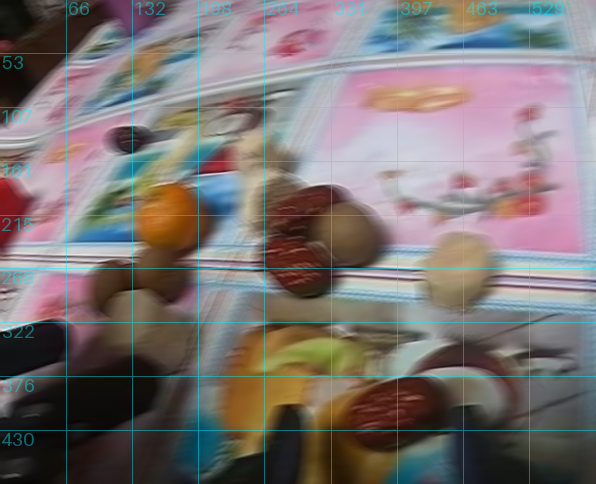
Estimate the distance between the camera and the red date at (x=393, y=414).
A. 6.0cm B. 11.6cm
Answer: B
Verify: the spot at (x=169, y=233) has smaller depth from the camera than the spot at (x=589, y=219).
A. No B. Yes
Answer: A
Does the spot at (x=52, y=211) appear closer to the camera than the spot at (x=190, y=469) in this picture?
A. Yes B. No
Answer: B
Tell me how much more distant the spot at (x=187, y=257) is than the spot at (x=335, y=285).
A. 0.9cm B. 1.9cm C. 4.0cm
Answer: C
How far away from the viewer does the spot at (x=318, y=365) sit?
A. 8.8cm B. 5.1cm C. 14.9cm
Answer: C
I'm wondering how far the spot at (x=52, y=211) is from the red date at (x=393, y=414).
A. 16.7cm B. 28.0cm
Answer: B
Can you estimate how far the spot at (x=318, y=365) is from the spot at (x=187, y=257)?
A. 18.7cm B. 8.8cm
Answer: B
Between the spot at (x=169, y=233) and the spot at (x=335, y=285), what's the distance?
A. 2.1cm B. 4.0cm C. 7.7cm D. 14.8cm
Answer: C
